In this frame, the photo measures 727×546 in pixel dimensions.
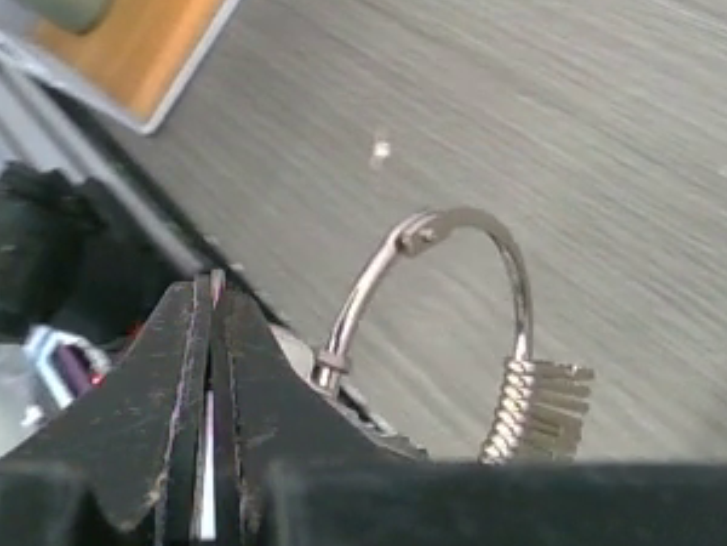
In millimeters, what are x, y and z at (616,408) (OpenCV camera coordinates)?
(96, 52, 388)

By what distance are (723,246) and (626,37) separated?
105 millimetres

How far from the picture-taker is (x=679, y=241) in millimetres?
391

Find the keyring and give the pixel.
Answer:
(466,214)

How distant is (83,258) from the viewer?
0.48 meters

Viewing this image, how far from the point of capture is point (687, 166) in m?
0.40

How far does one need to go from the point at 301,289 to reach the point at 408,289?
63 millimetres

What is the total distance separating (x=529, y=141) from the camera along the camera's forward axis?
0.44m

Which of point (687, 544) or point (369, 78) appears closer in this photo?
point (687, 544)

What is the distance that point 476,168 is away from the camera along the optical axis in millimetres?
452

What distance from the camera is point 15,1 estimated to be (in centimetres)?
61.8

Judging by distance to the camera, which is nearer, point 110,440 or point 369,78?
point 110,440

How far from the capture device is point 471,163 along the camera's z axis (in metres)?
0.45

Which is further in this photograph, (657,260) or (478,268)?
(478,268)

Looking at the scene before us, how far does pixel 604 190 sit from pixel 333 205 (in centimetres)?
14.1

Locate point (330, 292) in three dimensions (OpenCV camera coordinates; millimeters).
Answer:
(-17, 9, 480)

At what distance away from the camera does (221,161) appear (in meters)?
0.55

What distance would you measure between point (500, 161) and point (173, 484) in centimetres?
37.9
